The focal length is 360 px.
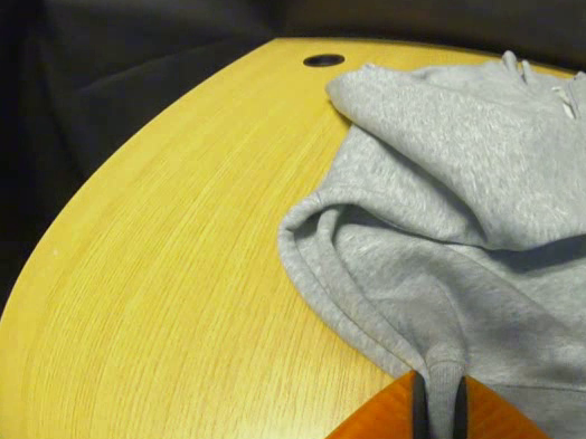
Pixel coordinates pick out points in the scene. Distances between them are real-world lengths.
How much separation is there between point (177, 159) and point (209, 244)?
0.414ft

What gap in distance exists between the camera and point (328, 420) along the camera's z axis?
133 mm

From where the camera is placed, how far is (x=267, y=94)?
383 millimetres

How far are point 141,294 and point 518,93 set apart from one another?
1.235ft

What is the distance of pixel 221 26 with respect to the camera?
0.519 meters

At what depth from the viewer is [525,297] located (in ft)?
0.444

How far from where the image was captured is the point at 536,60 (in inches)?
15.84

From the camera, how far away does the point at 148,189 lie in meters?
0.284

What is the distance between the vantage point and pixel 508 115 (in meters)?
0.187

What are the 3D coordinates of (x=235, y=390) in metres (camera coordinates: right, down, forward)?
(-0.035, 0.087, 0.152)

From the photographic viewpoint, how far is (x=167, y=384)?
0.161 meters

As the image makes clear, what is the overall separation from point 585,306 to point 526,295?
0.037 meters

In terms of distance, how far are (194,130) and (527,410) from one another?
36.3cm

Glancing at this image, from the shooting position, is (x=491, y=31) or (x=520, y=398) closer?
(x=520, y=398)

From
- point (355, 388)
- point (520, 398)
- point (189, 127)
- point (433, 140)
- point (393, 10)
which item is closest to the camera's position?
point (520, 398)

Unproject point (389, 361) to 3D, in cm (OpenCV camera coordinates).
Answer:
(3.8, 7.0, 14.0)

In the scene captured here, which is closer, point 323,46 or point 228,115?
point 228,115

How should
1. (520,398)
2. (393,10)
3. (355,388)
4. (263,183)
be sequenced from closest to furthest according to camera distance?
(520,398)
(355,388)
(263,183)
(393,10)

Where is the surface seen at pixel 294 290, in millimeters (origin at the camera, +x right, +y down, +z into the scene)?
(0, 42, 187)

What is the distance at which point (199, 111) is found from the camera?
379 millimetres

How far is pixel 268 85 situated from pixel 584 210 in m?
0.365

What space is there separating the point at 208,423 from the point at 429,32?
1.873 ft

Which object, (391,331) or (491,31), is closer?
(391,331)
